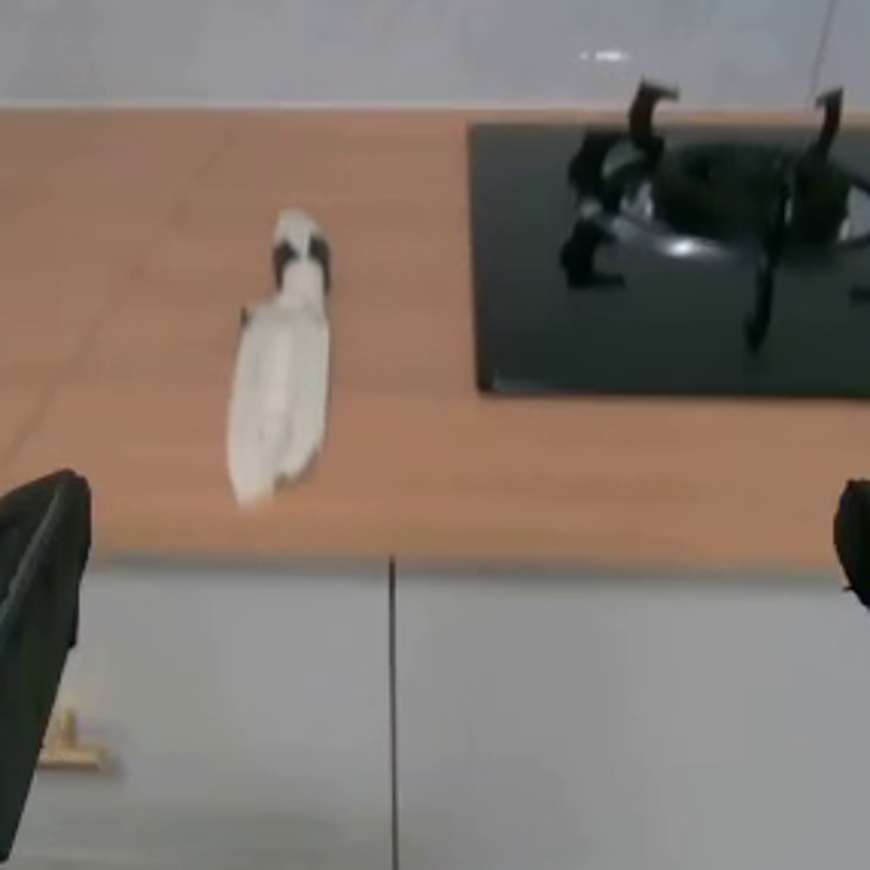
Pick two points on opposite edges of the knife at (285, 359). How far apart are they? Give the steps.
Actual span ≈ 4.3 cm
Opposite edges: (236, 356), (330, 362)
Apparent span = √((330 - 236)² + (362 - 356)²) = 94 px
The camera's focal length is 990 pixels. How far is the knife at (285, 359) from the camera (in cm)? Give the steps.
Depth = focal length · actual span / apparent span = 990 · 4.3 / 94 = 45.3 cm
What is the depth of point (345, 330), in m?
0.489
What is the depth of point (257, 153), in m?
0.654
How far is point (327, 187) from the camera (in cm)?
61.3
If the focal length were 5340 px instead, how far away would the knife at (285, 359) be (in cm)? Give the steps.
Depth = focal length · actual span / apparent span = 5340 · 4.3 / 94 = 244.3 cm
